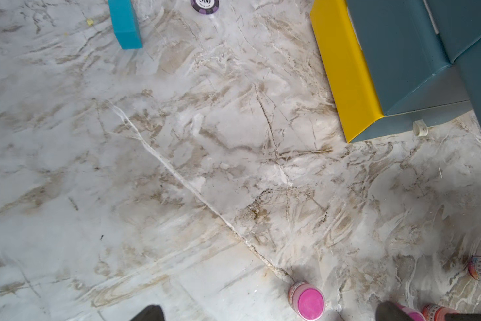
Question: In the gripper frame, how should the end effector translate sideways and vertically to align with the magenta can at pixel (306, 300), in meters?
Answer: 0.040 meters right; 0.115 meters down

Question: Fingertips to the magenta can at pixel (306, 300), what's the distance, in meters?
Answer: roughly 0.154 meters

